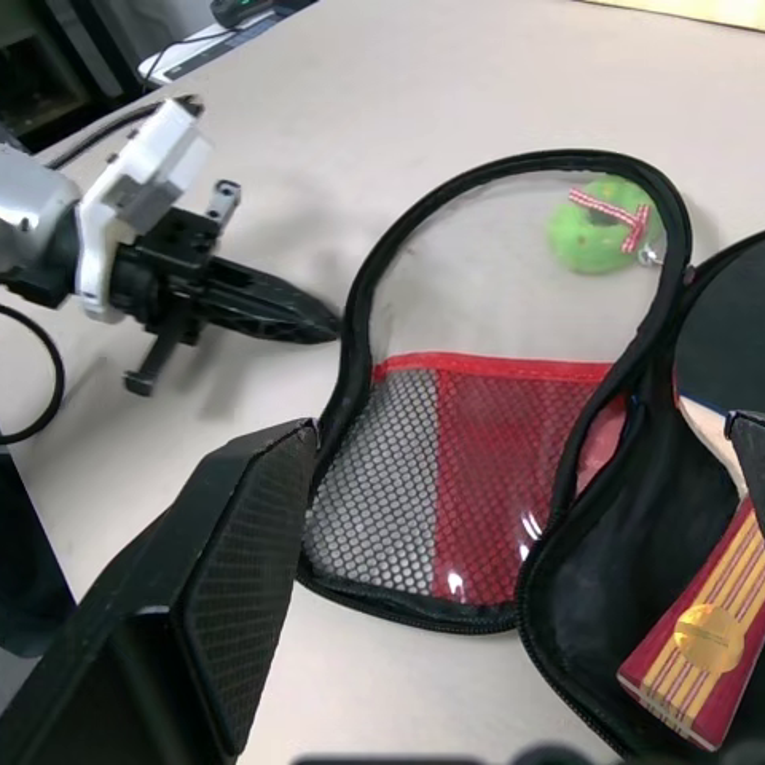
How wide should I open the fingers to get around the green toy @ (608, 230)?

5.7 centimetres

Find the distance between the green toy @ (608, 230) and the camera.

32.3 centimetres

